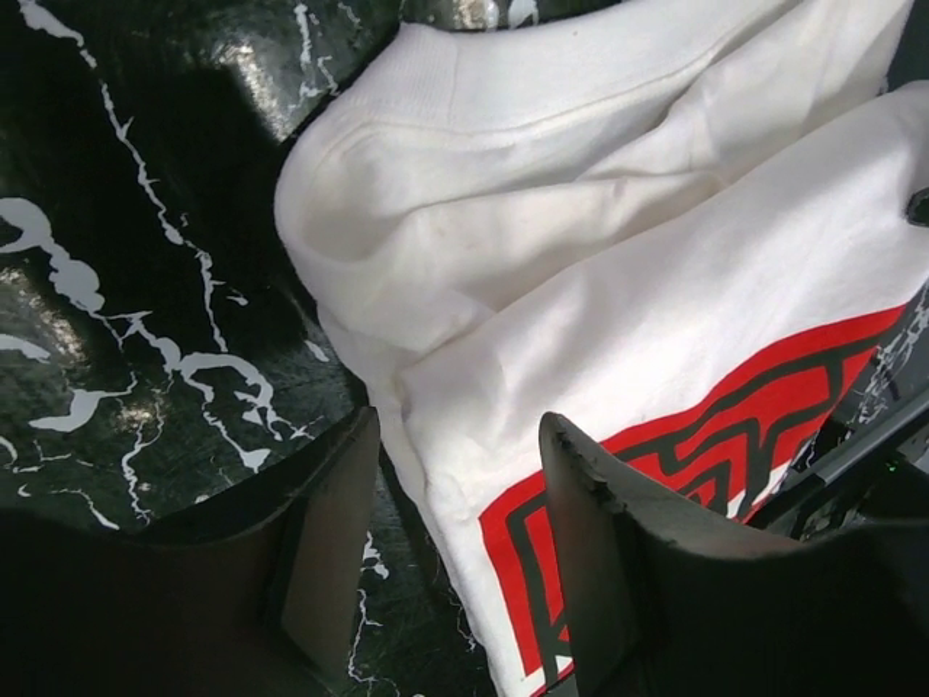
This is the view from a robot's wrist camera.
- Left or right of the claw is the white cloth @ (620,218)?
A) right B) left
- A
- Estimate how much forward motion is left before the fingertips come level with the white cloth.
A) 71 cm B) 33 cm C) 7 cm D) 15 cm
- C
